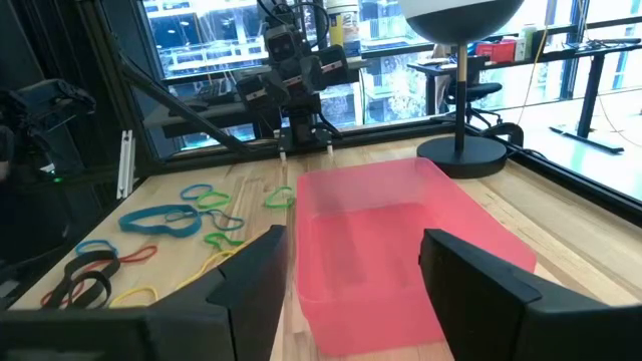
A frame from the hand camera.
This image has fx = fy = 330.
Does the end effector need a leftward or rightward shift to align with the translucent pink bin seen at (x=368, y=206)?

Right.

In the direction the gripper is pointing, how far off is the translucent pink bin? [cm]

33.5 centimeters.

